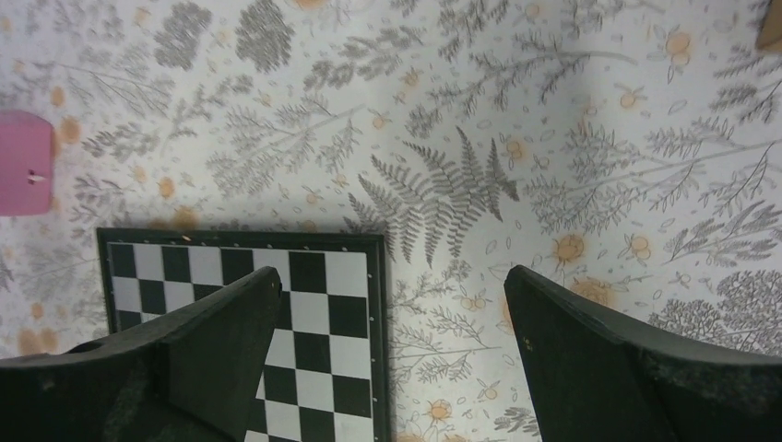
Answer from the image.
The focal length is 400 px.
Hey, is the chessboard at (321, 395) within 40 cm of your fingertips right now? Write 1 for yes and 0 for no.
Answer: 1
